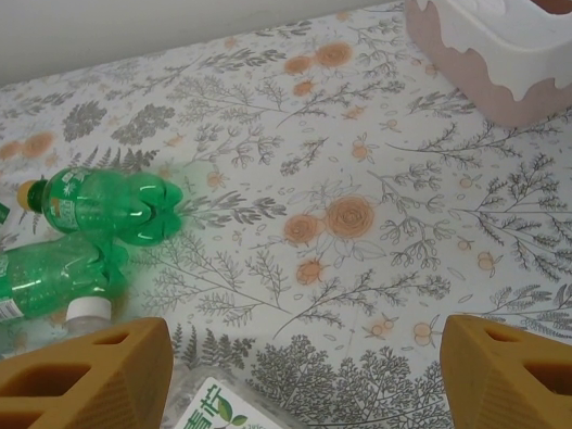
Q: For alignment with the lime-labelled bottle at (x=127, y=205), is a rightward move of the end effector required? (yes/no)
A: No
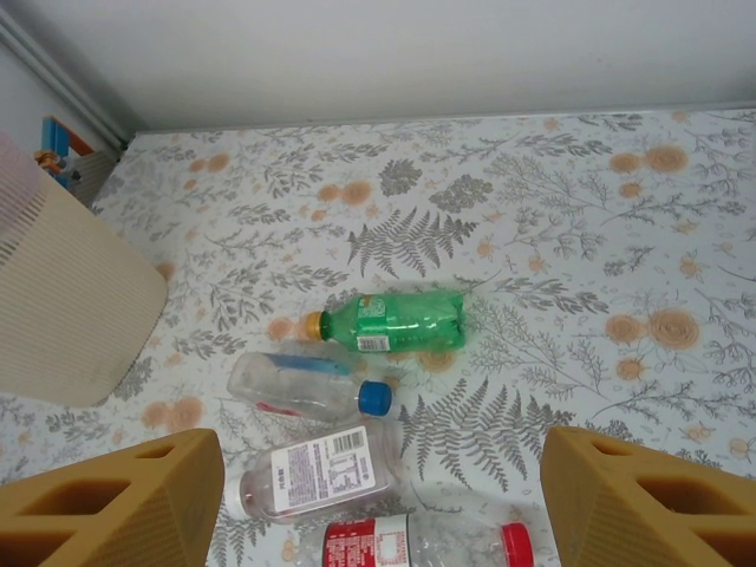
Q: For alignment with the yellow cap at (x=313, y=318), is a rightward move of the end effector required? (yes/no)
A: No
